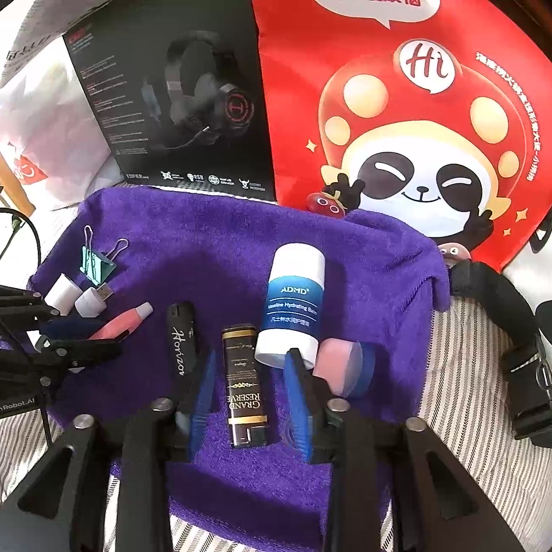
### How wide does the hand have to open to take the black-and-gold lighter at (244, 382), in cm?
2.1 cm

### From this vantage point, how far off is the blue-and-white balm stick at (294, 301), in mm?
The blue-and-white balm stick at (294, 301) sits about 146 mm away.

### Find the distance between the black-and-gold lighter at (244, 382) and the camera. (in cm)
Approximately 15.0 cm.

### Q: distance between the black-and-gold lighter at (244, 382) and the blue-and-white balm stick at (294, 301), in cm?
About 5.7 cm apart.

